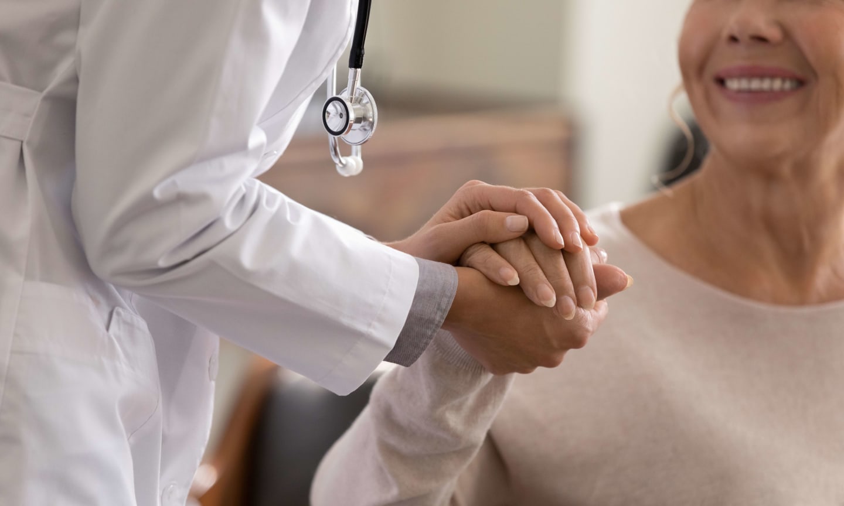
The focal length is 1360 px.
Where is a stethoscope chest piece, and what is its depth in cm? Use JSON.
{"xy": [351, 116], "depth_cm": 107.6}
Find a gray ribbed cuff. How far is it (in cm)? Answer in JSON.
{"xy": [425, 311], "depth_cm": 101.7}
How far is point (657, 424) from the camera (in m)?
1.347
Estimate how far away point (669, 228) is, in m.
1.494
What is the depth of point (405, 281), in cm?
100.4
